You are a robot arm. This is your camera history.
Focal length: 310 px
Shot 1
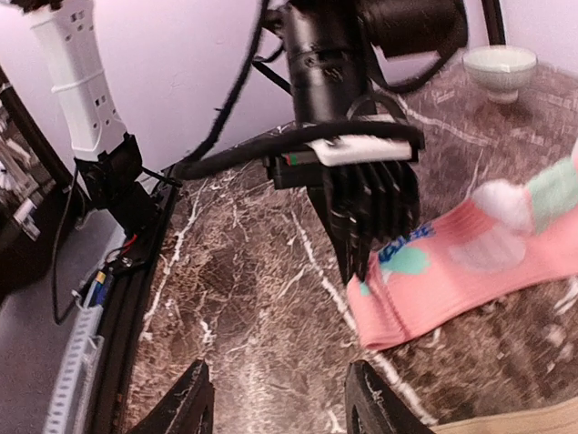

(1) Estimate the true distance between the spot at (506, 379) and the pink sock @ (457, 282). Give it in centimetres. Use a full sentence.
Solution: The Euclidean distance from the spot at (506, 379) to the pink sock @ (457, 282) measures 7.7 centimeters.
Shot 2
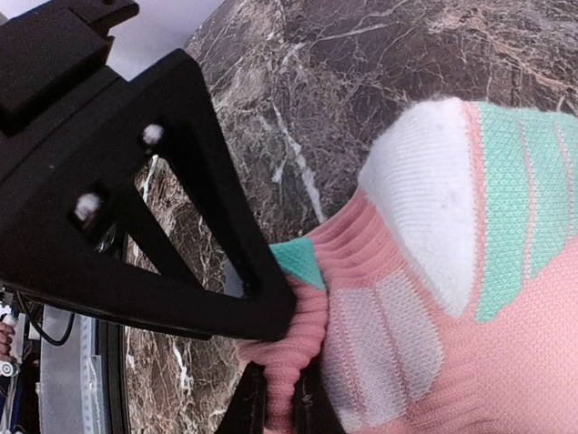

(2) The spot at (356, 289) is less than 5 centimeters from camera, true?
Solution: no
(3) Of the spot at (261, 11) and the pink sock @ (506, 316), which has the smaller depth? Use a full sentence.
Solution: In the comparison between the spot at (261, 11) and the pink sock @ (506, 316), the closer to the camera is the pink sock @ (506, 316).
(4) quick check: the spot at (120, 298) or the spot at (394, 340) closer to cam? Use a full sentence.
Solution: Between the spot at (394, 340) and the spot at (120, 298), the nearer to the camera turns out to be the spot at (120, 298).
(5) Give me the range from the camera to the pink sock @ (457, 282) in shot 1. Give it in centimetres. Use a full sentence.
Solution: The range from the camera to the pink sock @ (457, 282) in shot 1 is 19.3 centimeters.
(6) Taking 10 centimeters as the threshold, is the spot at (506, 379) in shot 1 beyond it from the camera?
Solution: yes
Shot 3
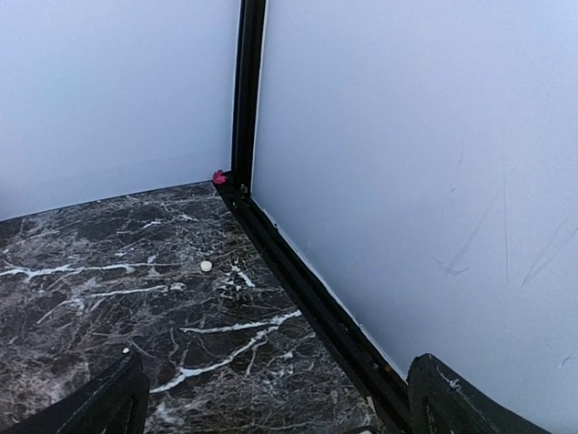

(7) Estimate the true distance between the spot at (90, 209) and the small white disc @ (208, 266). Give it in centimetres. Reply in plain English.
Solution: Straight-line distance, the spot at (90, 209) to the small white disc @ (208, 266): 22.8 centimeters.
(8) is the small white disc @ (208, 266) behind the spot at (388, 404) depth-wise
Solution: yes
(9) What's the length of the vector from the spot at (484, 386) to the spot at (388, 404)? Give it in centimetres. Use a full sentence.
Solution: distance from the spot at (484, 386) to the spot at (388, 404) is roughly 8.6 centimeters
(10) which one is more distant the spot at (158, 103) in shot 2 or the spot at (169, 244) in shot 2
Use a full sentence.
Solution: As for the spot at (158, 103) in shot 2 and the spot at (169, 244) in shot 2, the farther away is the spot at (169, 244) in shot 2.
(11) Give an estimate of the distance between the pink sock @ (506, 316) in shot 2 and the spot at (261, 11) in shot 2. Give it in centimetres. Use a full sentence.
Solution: The segment joining the pink sock @ (506, 316) in shot 2 and the spot at (261, 11) in shot 2 has a length of 27.3 centimeters.
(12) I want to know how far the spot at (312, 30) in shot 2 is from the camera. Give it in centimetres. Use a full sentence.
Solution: From the lens, the spot at (312, 30) in shot 2 is about 17.0 centimeters away.
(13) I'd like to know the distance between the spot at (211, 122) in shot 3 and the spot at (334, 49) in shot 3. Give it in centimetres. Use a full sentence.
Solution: The estimated distance from the spot at (334, 49) in shot 3 to the spot at (211, 122) in shot 3 is 26.6 centimeters.
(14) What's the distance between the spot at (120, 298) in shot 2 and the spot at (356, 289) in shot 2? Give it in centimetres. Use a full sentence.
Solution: The spot at (120, 298) in shot 2 and the spot at (356, 289) in shot 2 are 6.6 centimeters apart.
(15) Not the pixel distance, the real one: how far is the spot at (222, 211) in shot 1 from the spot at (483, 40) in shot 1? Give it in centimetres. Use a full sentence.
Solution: The Euclidean distance from the spot at (222, 211) in shot 1 to the spot at (483, 40) in shot 1 measures 65.7 centimeters.
